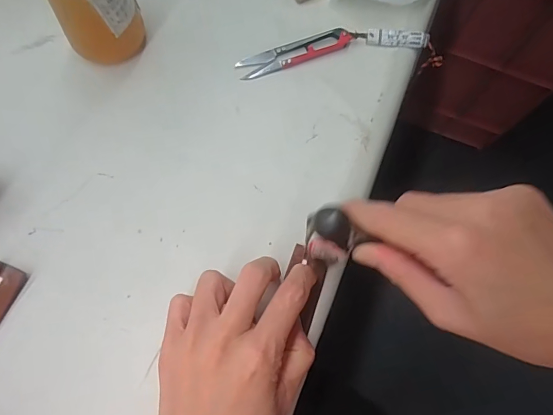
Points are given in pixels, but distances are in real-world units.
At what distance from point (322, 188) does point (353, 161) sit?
0.117ft

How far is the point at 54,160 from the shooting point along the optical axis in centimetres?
32.1

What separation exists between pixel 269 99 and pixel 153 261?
16.8cm

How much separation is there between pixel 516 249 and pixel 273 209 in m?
0.169

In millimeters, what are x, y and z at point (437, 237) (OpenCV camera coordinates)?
(80, 15, 193)

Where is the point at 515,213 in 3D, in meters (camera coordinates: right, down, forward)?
(0.120, 0.003, 0.195)

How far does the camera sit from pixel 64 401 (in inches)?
10.25

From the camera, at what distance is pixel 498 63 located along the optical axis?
0.874 m

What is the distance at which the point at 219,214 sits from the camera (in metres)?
0.308

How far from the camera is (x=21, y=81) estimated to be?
0.348 m

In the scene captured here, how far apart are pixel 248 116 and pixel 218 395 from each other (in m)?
0.220

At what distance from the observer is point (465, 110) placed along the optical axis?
103.2cm

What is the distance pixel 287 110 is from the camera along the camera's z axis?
0.338 m

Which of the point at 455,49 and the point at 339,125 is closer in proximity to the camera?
the point at 339,125

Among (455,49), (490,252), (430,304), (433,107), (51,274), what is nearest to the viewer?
(490,252)

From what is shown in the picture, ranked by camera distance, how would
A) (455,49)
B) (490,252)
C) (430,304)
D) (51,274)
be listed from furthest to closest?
(455,49) → (51,274) → (430,304) → (490,252)

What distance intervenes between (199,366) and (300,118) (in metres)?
0.212

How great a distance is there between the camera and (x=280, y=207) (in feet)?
1.006

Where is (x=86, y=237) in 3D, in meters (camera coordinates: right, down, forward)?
(-0.146, 0.023, 0.301)

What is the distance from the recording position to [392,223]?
212mm

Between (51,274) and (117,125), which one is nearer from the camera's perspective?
(51,274)

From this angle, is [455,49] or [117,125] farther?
[455,49]

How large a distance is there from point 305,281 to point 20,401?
0.673ft
